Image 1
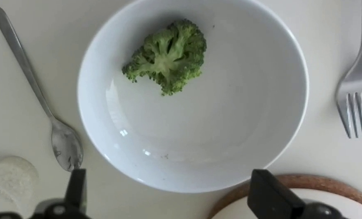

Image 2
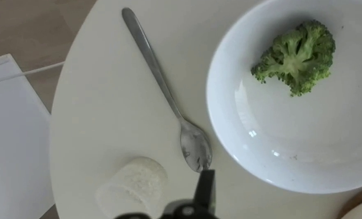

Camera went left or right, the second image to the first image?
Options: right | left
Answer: right
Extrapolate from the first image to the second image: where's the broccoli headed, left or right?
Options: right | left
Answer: right
